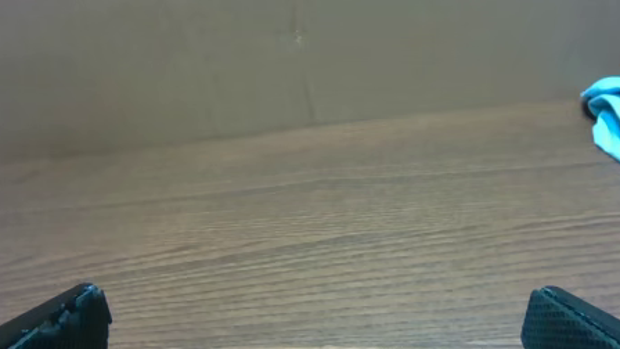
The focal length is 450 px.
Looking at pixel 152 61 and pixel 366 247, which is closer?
pixel 366 247

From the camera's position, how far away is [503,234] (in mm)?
377

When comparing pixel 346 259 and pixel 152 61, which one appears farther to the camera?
pixel 152 61

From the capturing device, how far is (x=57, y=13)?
597 mm

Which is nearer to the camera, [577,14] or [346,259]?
[346,259]

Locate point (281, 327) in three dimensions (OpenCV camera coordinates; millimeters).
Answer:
(-21, 112, 340)

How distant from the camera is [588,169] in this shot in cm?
43.3

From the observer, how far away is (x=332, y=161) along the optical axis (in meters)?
0.545

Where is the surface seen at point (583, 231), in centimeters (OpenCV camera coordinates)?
(22.2, 4.6, 36.3)

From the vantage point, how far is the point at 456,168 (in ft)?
1.578

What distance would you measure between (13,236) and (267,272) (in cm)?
34.1

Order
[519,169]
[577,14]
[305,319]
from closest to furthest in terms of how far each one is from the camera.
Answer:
[305,319], [519,169], [577,14]

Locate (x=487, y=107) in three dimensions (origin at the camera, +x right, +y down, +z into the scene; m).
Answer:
(0.240, -0.091, 0.596)

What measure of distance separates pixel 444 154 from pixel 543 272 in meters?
0.201

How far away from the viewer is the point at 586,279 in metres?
0.322

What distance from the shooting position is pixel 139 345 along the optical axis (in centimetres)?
35.0

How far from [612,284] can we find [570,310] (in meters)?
0.290

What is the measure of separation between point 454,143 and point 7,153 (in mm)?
700

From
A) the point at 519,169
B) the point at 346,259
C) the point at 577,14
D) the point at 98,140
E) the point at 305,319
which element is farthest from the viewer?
the point at 98,140

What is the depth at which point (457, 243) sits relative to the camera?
14.96 inches

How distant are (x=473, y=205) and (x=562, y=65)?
27.7 centimetres

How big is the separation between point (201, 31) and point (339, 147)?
0.241 m

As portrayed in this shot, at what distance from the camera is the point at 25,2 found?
594 millimetres
